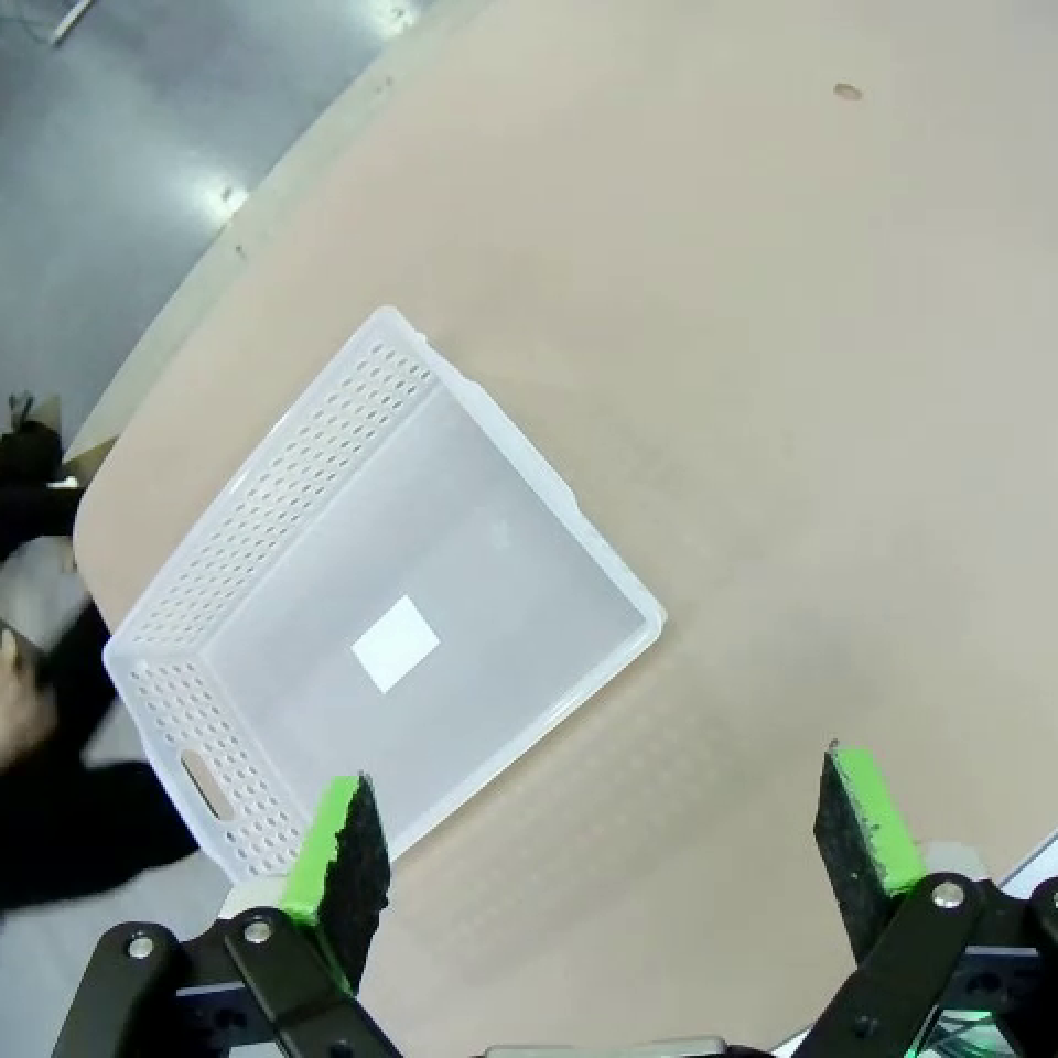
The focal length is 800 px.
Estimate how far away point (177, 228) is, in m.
1.669
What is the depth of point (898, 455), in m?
0.368
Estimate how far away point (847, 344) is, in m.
0.379
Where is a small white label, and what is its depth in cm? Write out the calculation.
Pixel: (400, 640)
Opposite edges: (374, 623), (414, 667)
Span in the image = √((414 − 374)² + (667 − 623)²) = 59 px
Physical span ≈ 3.5 cm
Depth = focal length × physical span ÷ span in the image = 800 × 3.5 ÷ 59 = 47.5 cm
